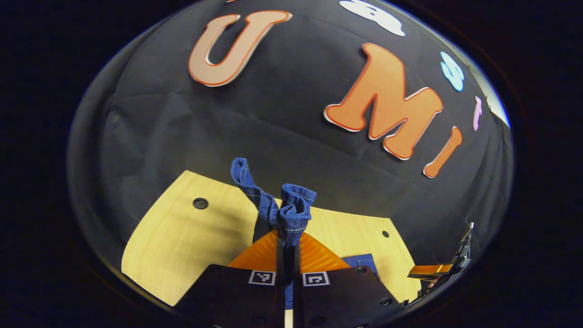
Question: Which one is more in the foreground, pixel (338, 100) or pixel (253, 167)?
Answer: pixel (338, 100)

Question: Depth to pixel (406, 167), please. (in mm) A rough figure will do.
Answer: approx. 504 mm

Question: Depth order question: does pixel (395, 170) come after pixel (243, 76) going away from the camera?
Answer: yes

